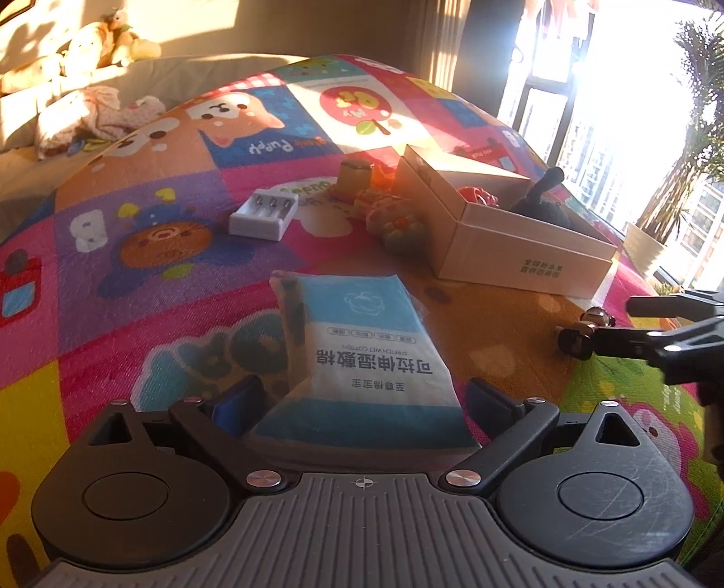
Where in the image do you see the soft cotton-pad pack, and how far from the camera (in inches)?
(x=362, y=362), 5 inches
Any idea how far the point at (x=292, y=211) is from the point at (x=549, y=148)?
About 126 inches
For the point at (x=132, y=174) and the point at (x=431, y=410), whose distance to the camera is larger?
The point at (x=132, y=174)
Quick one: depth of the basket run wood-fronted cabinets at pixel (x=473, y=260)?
Not found
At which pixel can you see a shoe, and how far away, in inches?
Not in view
